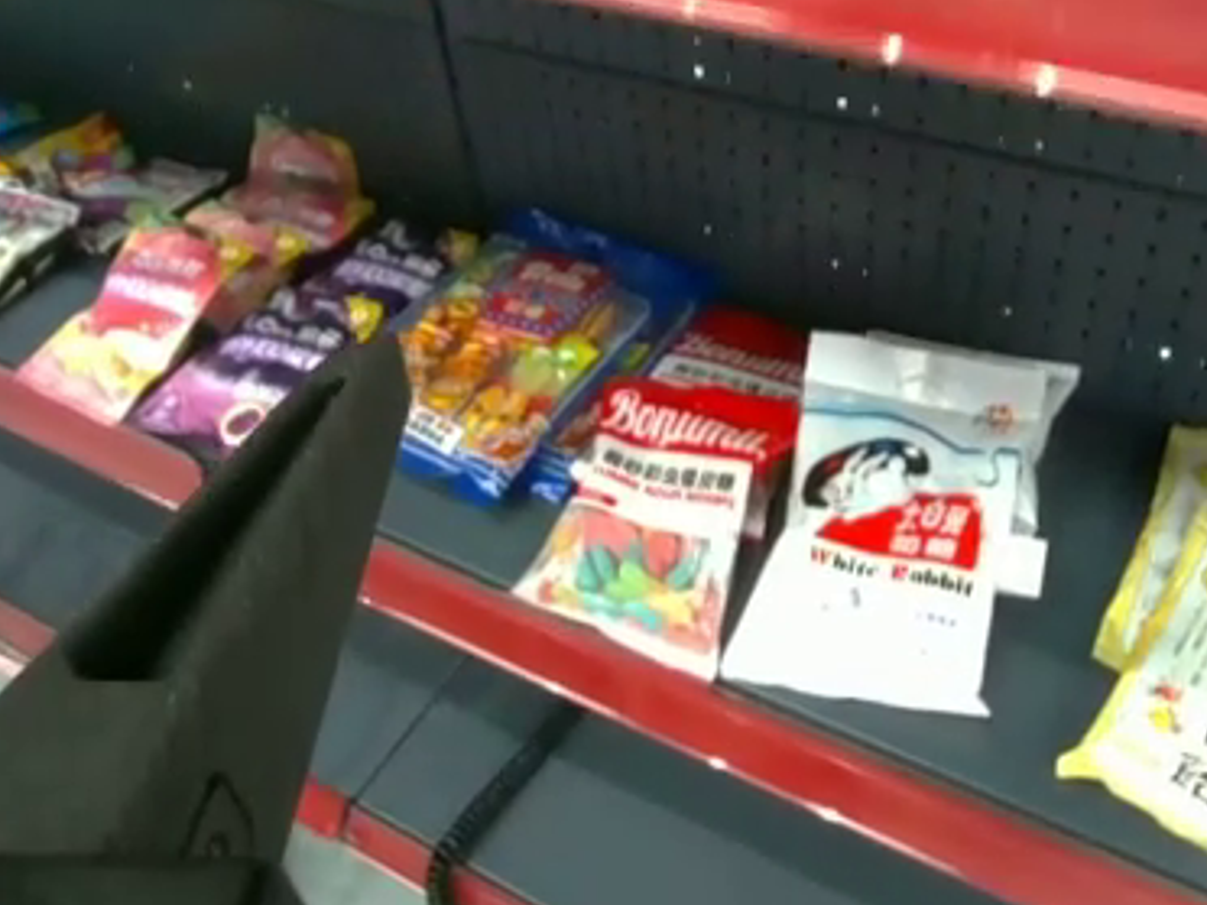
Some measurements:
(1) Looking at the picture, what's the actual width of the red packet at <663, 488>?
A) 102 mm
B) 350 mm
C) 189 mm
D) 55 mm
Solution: A
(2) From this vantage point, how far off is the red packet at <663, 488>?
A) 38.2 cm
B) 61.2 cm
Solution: B
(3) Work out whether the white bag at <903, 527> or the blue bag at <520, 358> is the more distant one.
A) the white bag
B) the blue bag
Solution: B
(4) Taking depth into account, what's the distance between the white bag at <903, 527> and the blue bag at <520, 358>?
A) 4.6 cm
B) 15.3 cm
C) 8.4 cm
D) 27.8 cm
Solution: D
